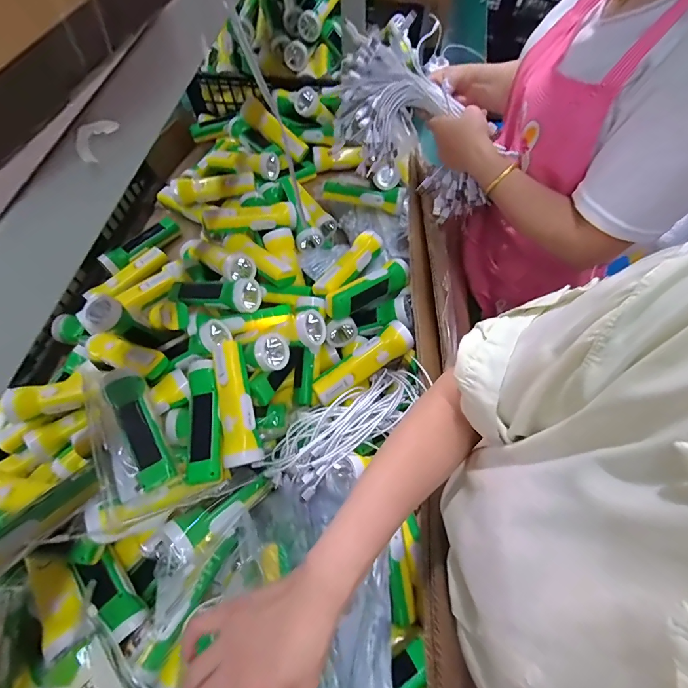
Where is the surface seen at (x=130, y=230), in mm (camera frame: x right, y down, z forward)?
(-452, -238, 778)

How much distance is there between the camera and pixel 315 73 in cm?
89.1

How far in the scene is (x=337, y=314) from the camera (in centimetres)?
56.4

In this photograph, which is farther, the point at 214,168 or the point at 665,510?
the point at 214,168

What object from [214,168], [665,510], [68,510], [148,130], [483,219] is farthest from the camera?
[214,168]

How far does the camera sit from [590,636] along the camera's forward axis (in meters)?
0.190

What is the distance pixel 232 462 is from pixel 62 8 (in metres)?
0.432

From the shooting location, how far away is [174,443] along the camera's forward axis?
504mm

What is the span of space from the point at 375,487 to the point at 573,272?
446mm

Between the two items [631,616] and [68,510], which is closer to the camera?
[631,616]

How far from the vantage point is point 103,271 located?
2.401ft

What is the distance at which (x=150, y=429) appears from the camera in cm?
47.1

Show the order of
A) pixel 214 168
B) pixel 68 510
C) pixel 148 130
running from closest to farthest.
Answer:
pixel 148 130, pixel 68 510, pixel 214 168

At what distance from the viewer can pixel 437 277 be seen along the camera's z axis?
22.17 inches

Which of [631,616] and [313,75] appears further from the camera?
[313,75]

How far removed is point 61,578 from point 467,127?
2.580 feet

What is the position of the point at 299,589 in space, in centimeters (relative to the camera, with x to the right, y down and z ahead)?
(-3.6, 19.6, 29.3)

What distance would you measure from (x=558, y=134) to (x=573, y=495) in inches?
17.83

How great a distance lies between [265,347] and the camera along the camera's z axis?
52.3cm

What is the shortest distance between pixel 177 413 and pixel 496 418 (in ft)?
1.448

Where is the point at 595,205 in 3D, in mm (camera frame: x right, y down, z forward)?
(290, -160, 429)

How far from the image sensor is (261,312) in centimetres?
59.0

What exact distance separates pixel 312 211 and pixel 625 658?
729 mm
